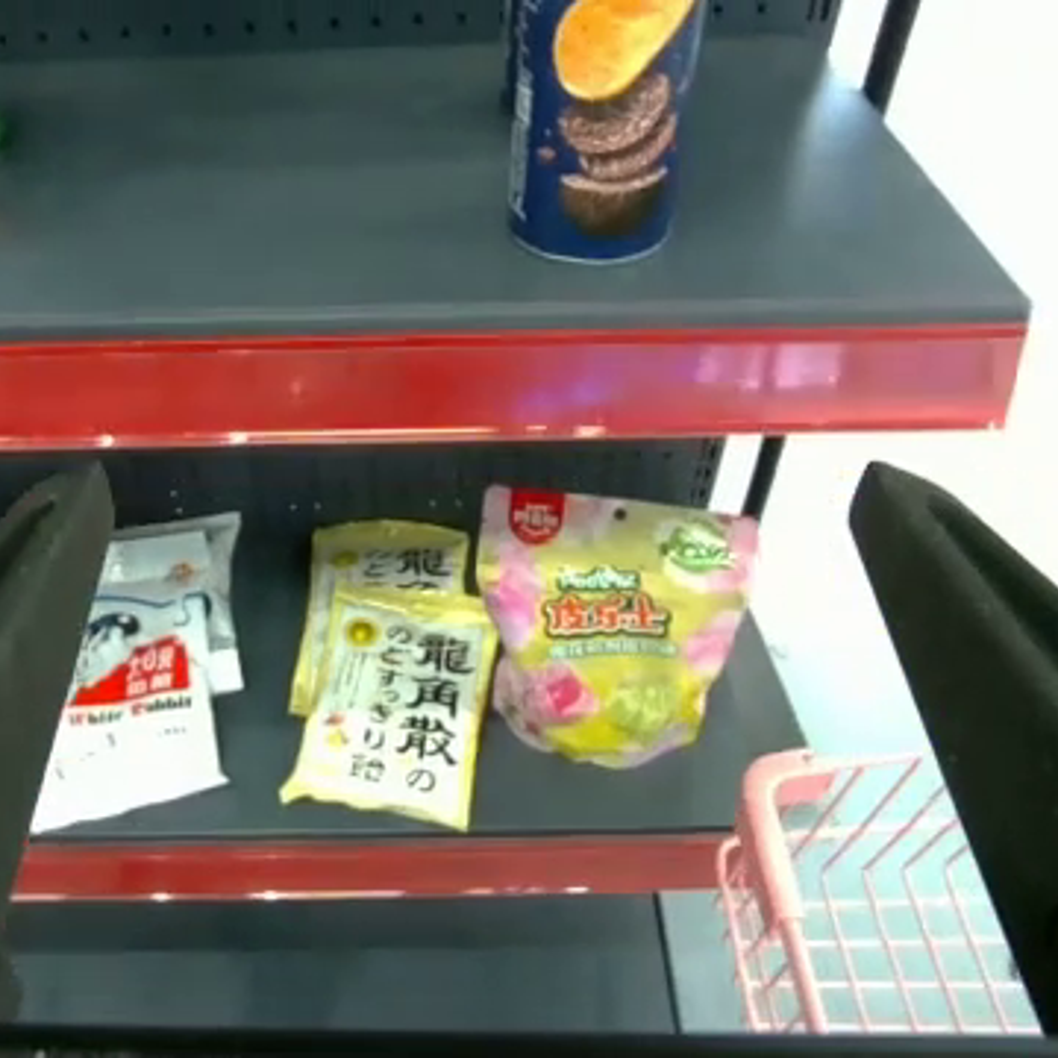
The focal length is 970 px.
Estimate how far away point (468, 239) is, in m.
0.41
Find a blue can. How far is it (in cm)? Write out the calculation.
Pixel: (598, 119)
Opposite edges: (513, 130), (678, 132)
Size in the image = sqrt((678 - 513)^2 + (132 - 130)^2) = 165 px
Physical size: about 6.1 cm
Distance from the camera = focal length * physical size / size in the image = 970 * 6.1 / 165 = 35.9 cm
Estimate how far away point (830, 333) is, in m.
0.37
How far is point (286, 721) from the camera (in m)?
0.73
